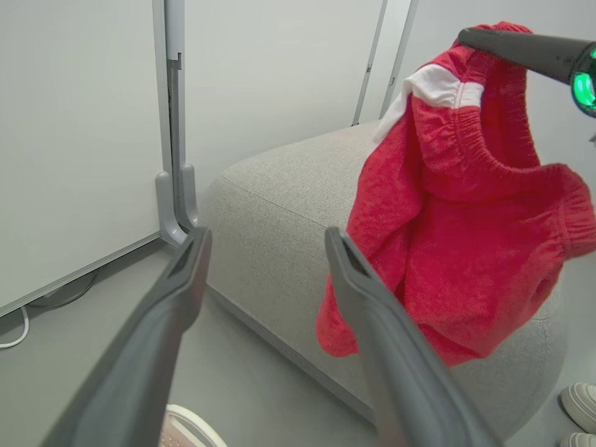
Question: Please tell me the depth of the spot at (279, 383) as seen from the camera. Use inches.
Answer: 22.5in

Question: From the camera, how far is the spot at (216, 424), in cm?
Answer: 49.2cm

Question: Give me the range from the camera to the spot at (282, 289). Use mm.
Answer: 466mm

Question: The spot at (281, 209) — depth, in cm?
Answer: 45.5cm

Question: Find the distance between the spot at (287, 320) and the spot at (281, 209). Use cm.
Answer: 17.8cm

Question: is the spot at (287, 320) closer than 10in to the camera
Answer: no

